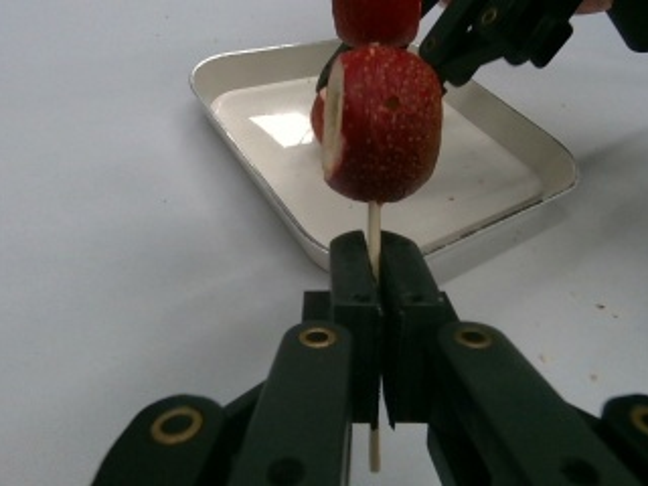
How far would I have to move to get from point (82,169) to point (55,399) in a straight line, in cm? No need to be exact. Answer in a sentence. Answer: Point (82,169) and point (55,399) sit about 10 cm from each other.
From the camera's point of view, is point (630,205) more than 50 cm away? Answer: no
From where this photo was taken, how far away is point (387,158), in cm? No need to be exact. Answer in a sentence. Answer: Point (387,158) sits 8 cm from the camera.
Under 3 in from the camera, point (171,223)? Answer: no
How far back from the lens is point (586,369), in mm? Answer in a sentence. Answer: The z-distance from the camera to point (586,369) is 153 mm.
